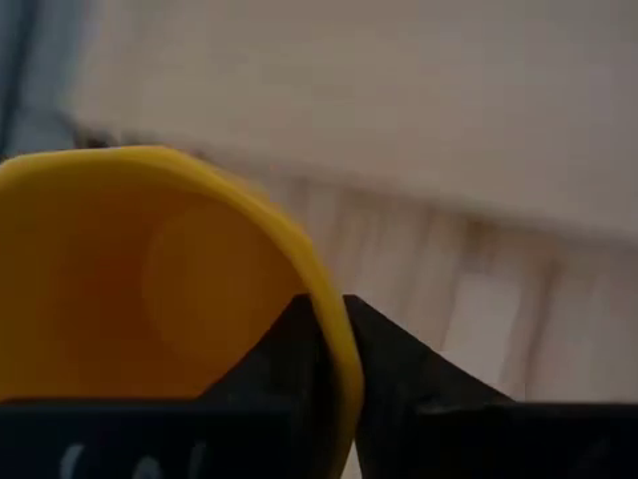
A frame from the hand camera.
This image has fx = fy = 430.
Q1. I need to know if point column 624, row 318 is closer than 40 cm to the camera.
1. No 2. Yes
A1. 2

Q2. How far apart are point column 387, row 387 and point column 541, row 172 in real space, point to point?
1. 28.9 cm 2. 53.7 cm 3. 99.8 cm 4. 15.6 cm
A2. 1

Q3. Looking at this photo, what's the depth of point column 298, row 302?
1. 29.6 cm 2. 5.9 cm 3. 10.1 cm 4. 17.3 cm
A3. 3

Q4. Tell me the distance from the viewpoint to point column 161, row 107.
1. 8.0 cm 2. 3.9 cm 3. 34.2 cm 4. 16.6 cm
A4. 3

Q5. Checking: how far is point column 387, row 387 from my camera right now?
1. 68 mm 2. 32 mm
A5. 1

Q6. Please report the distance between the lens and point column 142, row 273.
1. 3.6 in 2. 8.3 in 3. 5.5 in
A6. 3

